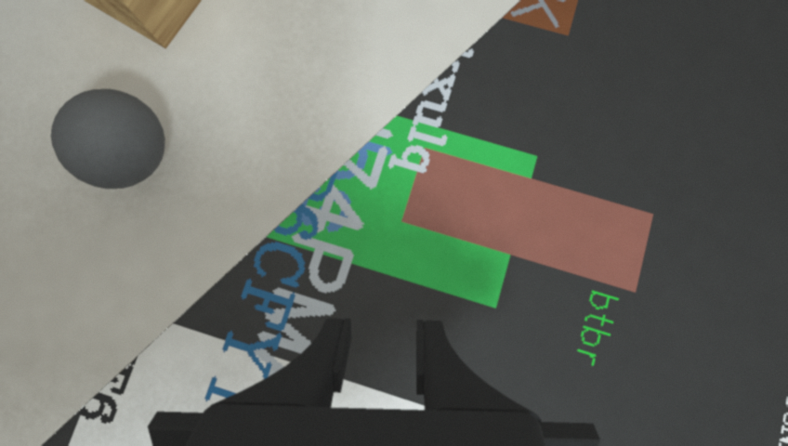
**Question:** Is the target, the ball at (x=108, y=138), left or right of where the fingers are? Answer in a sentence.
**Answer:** Compared with the jaws, the ball at (x=108, y=138) is off to the left.

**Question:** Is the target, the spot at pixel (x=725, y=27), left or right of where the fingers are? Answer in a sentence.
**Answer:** Compared with the jaws, the spot at pixel (x=725, y=27) is off to the right.

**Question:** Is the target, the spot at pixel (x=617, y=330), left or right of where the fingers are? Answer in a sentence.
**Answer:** Compared with the jaws, the spot at pixel (x=617, y=330) is off to the right.

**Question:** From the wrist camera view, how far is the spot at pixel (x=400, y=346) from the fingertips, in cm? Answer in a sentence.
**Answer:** Measured from the fingertips, the spot at pixel (x=400, y=346) is 3.5 centimeters away.

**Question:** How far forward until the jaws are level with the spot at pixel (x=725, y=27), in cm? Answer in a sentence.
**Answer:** The fingertips would draw level with the spot at pixel (x=725, y=27) after a forward move of 10.6 centimeters.

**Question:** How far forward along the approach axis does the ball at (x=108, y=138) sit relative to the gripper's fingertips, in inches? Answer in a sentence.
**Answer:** The ball at (x=108, y=138) lies ahead of the gripper tips, along the gripper axis, by 1.2 inches.

